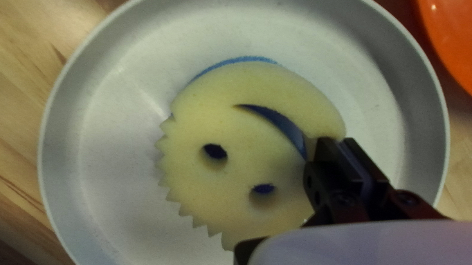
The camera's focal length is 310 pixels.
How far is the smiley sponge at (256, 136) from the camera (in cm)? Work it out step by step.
Physical size ≈ 10.0 cm
Endpoints: (193, 223), (301, 77)
Size in the image = √((301 − 193)² + (223 − 77)²) = 182 px
Depth = focal length × physical size / size in the image = 310 × 10.0 / 182 = 17.0 cm
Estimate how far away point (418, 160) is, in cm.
20.4
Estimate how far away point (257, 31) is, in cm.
17.2
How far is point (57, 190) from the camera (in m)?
0.19
